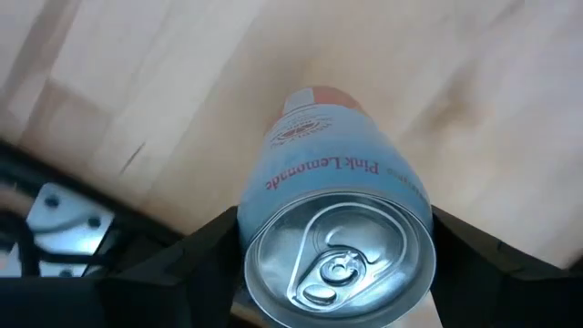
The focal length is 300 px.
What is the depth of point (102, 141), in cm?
21.9
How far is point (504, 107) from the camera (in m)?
0.234
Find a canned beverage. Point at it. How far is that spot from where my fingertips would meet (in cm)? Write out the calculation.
Where the fingertips would meet: pixel (321, 218), depth: about 11.0 cm
Canned beverage: pixel (334, 209), depth: about 8.0 cm
Ahead = object depth - fingertip depth = 8.0 - 11.0 = -3.0 cm
Right of the fingertips: about 0.1 cm
Down from the fingertips: about -0.8 cm
Total distance = sqrt(ahead^2 + right^2 + down^2) = sqrt((-3.0)^2 + 0.1^2 + (-0.8)^2) = 3.1 cm
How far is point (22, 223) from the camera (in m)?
0.207
